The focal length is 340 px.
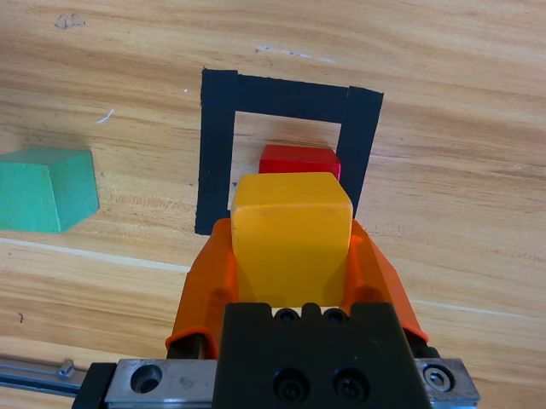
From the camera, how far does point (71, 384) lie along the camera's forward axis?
26.6cm

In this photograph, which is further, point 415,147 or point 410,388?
point 415,147

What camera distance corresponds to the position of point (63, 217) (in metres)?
0.19

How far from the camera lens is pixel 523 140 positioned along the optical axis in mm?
189

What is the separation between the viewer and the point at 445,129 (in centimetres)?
19.0

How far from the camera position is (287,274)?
0.12 meters

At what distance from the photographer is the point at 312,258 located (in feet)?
0.39

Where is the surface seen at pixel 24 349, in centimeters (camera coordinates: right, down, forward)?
(-20.8, 11.5, 27.6)

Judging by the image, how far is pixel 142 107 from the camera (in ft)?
0.65

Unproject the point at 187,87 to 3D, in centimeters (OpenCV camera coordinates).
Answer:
(-5.0, -7.2, 19.3)

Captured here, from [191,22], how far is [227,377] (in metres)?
0.18

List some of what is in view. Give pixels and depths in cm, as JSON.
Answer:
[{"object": "yellow cube", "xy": [290, 234], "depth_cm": 11.5}]

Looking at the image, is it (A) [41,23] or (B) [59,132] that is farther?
(B) [59,132]

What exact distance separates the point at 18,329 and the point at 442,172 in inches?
13.30

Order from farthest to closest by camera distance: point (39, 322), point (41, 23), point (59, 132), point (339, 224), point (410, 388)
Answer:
point (39, 322) > point (59, 132) > point (41, 23) > point (339, 224) > point (410, 388)

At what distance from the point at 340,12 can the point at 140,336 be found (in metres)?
0.26

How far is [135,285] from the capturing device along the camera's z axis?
0.804ft

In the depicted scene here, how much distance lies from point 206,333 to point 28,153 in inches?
7.00
